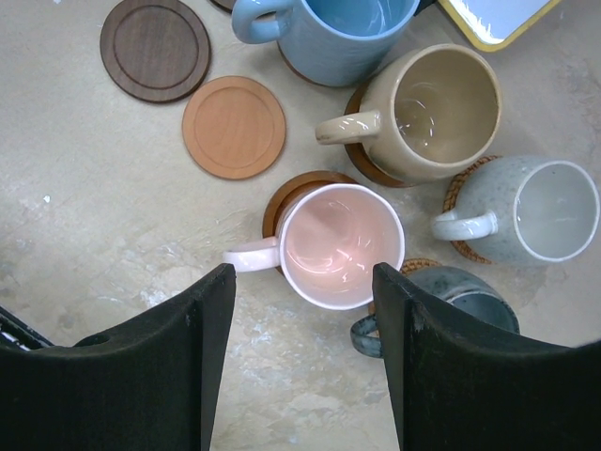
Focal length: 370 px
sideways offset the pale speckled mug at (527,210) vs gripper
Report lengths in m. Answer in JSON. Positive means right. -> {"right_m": 0.213}
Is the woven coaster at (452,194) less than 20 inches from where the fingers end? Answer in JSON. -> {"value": true}
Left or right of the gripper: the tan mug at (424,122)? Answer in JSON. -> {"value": "right"}
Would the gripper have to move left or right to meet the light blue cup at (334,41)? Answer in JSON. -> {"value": "right"}
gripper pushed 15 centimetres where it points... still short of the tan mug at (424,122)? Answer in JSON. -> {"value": true}
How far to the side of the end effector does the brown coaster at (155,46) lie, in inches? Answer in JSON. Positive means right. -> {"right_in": -5.0}
